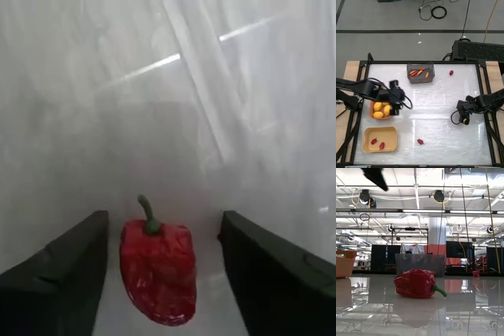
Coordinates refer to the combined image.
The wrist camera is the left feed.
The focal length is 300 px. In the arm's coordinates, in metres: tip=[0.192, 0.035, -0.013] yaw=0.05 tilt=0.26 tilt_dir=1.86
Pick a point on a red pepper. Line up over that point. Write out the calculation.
Red pepper: at (158, 272)
Going straight down, the gripper lands at: (167, 220)
Error right in the picture ≈ -0.003 m
Error up in the picture ≈ -0.012 m
Picture right, in the arm's axes = (cos(yaw), sin(yaw)) = (cos(0.05), sin(0.05)) = (0.999, 0.050)
Picture up, in the arm's axes = (-sin(yaw), cos(yaw)) = (-0.050, 0.999)
Move = error right * picture right + error up * picture up = -0.003 * (0.999, 0.050) + (-0.012) * (-0.050, 0.999) = (-0.002, -0.012) m
New position = tip + move = (0.192, 0.035) + (-0.002, -0.012) = (0.190, 0.023) m
Length of the move = sqrt((-0.002)^2 + (-0.012)^2) = 0.012 m
Lined up already (within 0.02 m)? 0.012 < 0.02, so yes
